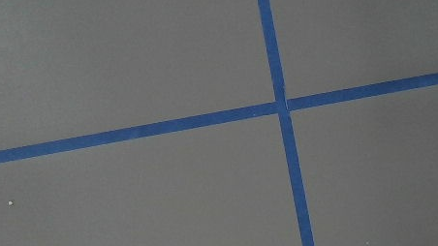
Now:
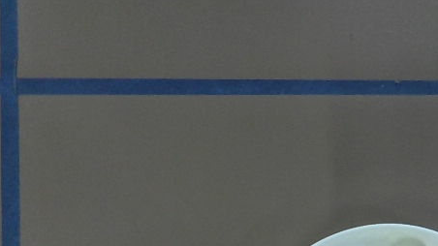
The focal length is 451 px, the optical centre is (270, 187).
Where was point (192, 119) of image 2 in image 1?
[409, 108]
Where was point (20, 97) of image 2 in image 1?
[291, 112]
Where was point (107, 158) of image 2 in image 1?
[355, 145]
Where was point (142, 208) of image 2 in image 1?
[385, 176]
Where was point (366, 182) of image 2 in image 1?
out of view
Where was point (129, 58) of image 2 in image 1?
[358, 72]
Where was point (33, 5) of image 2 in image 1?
[288, 46]
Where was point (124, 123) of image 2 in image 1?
[363, 119]
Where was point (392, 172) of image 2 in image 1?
out of view
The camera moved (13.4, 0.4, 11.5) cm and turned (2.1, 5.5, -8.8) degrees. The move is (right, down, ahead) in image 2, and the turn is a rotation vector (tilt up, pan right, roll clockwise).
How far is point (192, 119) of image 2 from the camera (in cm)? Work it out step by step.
In image 1: (409, 108)
Lens distortion: small
Corrected for the turn = (409, 108) rotated by (-2.1, -5.5, 8.8) degrees = (371, 145)
Disparity in x = 371 − 192 = 179 px
Pixels from centre = 371 − 270 = 101 px
Depth = (focal length × move right − pixels from centre × move ahead) ÷ disparity = (451 × 13.4 − 101 × 11.5) ÷ 179 = (6043.4 − 1161.5) ÷ 179 = 4881.9 ÷ 179 = 27.3 cm
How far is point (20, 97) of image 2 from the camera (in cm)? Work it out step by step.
In image 1: (291, 112)
Lens distortion: small
Corrected for the turn = (291, 112) rotated by (-2.1, -5.5, 8.8) degrees = (258, 130)
Disparity in x = 258 − 20 = 238 px
Pixels from centre = 258 − 270 = -12 px
Depth = (focal length × move right − pixels from centre × move ahead) ÷ disparity = (451 × 13.4 − (-12) × 11.5) ÷ 238 = (6043.4 − (-138)) ÷ 238 = 6181.4 ÷ 238 = 26.0 cm
